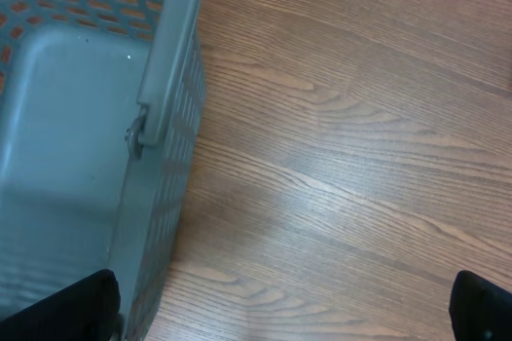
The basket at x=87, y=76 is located 429 mm from the end effector's fingertips.
